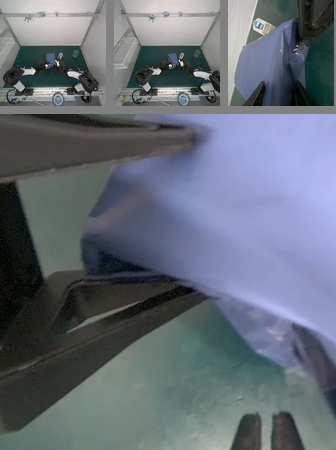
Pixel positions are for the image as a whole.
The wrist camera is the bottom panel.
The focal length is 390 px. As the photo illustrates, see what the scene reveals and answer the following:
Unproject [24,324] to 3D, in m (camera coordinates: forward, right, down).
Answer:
(0.156, -0.047, 0.012)

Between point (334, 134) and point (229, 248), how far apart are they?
0.137 ft

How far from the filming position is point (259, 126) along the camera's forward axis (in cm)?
11.4

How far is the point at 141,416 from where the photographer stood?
0.729 ft

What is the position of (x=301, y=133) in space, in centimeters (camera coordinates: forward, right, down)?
(10.3, 3.8, -4.0)

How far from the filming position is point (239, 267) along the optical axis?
107 mm

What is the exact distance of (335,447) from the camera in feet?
0.506

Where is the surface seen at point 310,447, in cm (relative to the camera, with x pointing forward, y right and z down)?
(16.1, 5.9, 6.2)

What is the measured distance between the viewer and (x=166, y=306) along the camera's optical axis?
0.149m

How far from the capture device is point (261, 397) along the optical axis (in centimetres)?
17.9

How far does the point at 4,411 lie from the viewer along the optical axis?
0.141 metres

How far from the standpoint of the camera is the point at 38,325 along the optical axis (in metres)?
0.153

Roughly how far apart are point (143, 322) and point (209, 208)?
4.9 centimetres

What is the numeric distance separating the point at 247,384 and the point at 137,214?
0.307ft

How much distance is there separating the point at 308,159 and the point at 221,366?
0.391 ft

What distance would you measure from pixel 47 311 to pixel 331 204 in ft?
0.356

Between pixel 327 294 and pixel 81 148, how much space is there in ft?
0.263

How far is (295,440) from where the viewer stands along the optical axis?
8.9 cm
